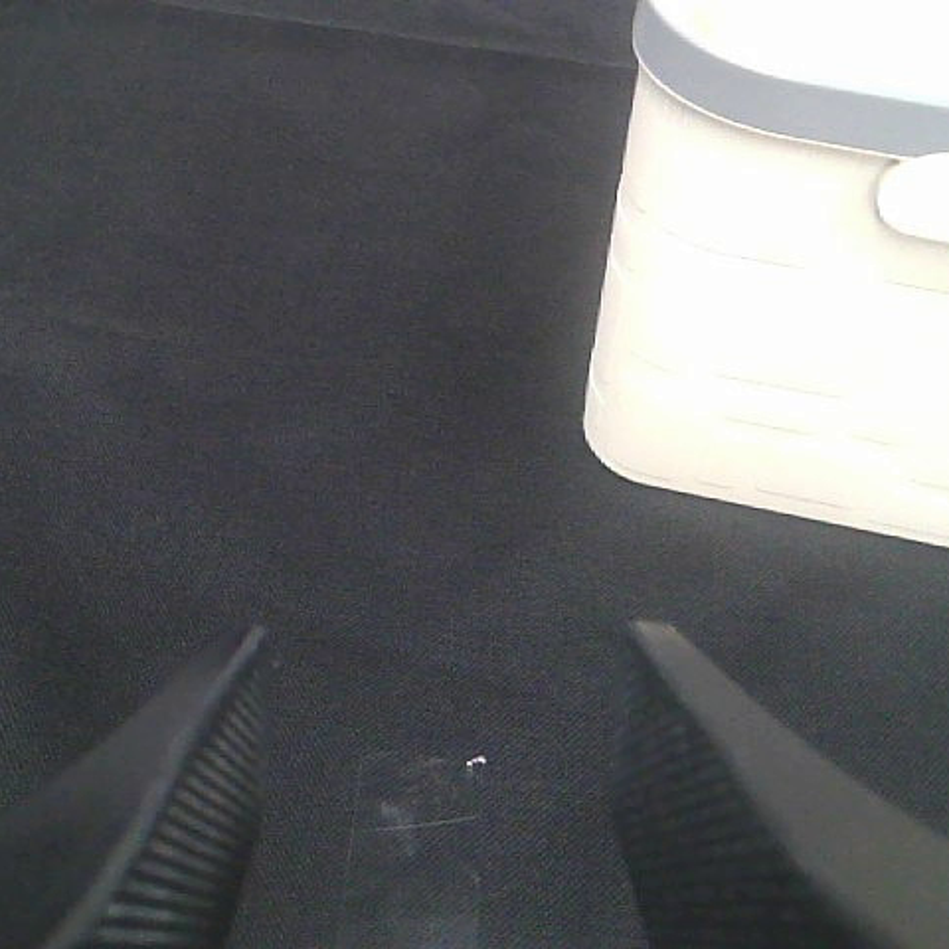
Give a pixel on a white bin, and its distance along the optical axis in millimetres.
<835, 354>, 346 millimetres

